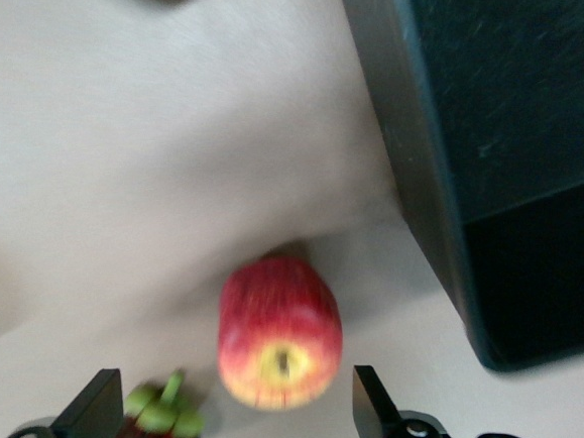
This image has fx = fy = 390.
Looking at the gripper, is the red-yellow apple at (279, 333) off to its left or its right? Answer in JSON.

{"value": "right"}

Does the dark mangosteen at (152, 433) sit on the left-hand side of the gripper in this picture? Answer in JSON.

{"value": true}

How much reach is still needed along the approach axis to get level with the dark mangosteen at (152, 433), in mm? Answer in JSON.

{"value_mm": 68}

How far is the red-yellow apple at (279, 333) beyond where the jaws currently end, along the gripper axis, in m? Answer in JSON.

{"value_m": 0.017}

